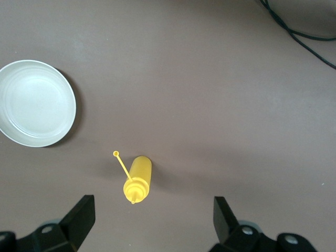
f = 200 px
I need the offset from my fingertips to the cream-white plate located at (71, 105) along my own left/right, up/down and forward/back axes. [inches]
8.5in to the left / 2.9in up / 12.7in forward.

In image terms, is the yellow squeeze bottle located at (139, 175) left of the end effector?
Yes.

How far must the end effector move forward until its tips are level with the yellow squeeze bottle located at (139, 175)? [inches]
8.6in.

